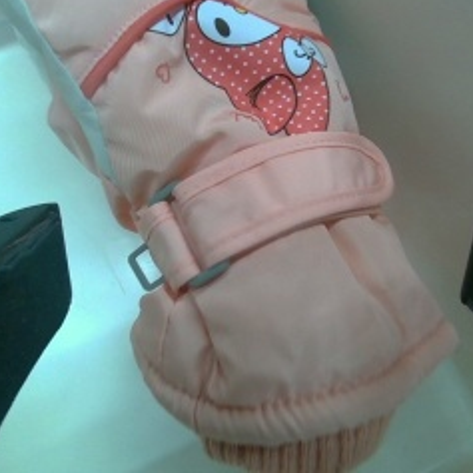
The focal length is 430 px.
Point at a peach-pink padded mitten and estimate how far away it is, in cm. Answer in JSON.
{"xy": [284, 324], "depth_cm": 10.1}
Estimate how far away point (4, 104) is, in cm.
19.9
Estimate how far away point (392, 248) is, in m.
0.121
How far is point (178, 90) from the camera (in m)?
0.110
